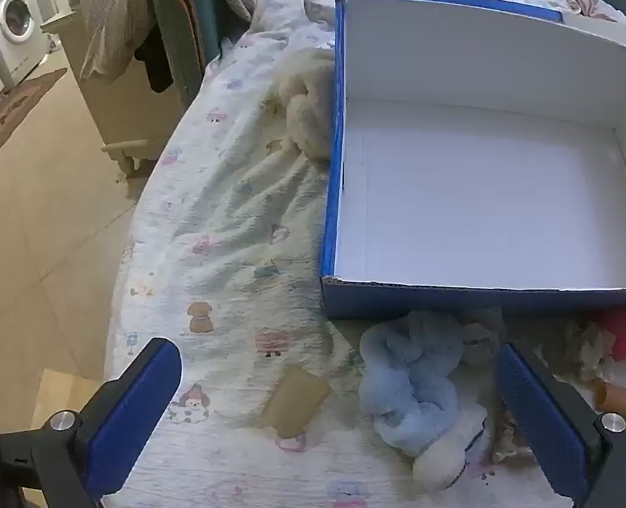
Compute the depth of the point seen at column 305, row 109 in camera coordinates. Give it in centimetres. Answer in a sentence. Answer: The photo places the point seen at column 305, row 109 at a depth of 34.0 cm.
Which is the more faraway one, the tan roll seen at column 295, row 403 or the spot at column 78, row 125? Answer in a sentence. Answer: Seen from the camera, of the tan roll seen at column 295, row 403 and the spot at column 78, row 125 the further one is the spot at column 78, row 125.
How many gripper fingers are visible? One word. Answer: Two
is the spot at column 555, row 357 more distant from the lens than the spot at column 362, row 207
True or false? Answer: false
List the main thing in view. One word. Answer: Box
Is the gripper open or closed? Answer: It's open.
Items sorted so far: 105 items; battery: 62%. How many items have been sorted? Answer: So far, 105 items have been sorted.
